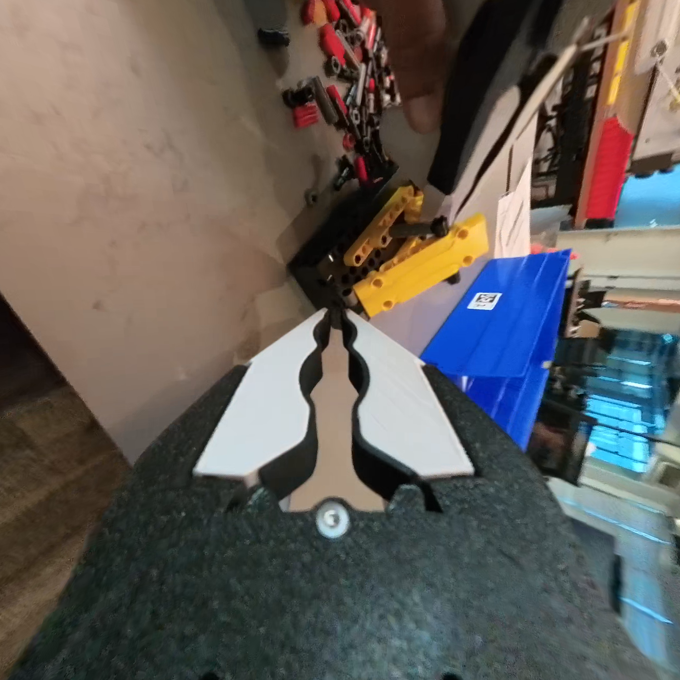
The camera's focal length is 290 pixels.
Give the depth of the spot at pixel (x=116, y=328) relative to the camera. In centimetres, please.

roughly 11.1 cm

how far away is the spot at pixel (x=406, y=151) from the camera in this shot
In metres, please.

roughly 0.150 m

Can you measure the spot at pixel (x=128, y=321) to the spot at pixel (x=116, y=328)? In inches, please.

roughly 0.2 in

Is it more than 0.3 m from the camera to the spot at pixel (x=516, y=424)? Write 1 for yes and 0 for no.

1

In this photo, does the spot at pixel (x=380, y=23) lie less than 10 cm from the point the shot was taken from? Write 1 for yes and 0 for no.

0

